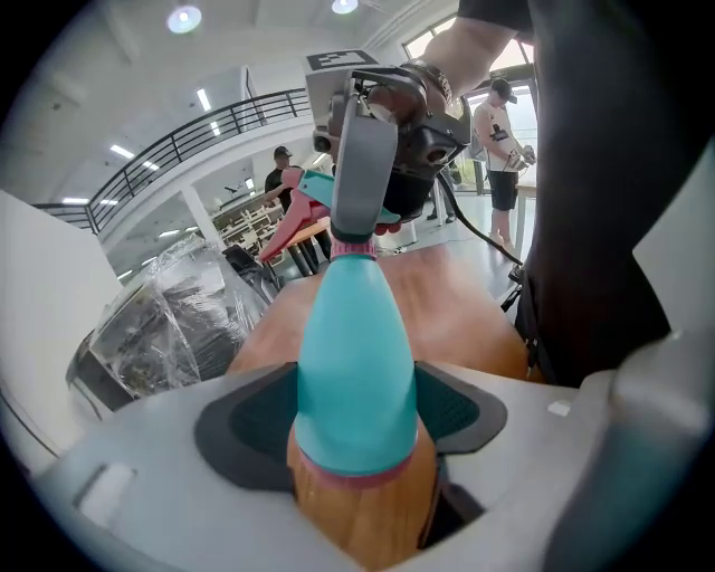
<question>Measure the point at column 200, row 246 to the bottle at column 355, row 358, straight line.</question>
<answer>740 mm</answer>
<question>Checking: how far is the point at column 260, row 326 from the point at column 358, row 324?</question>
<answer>474 mm</answer>
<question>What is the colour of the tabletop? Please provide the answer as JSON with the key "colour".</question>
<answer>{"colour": "brown"}</answer>
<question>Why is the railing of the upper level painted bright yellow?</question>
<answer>The railing of the upper level is black, not bright yellow.</answer>
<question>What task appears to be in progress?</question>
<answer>Gripping a spray bottle</answer>
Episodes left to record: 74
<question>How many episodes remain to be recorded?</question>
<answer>74 episodes</answer>
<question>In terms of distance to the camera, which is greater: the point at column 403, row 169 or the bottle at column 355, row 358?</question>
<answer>the point at column 403, row 169</answer>
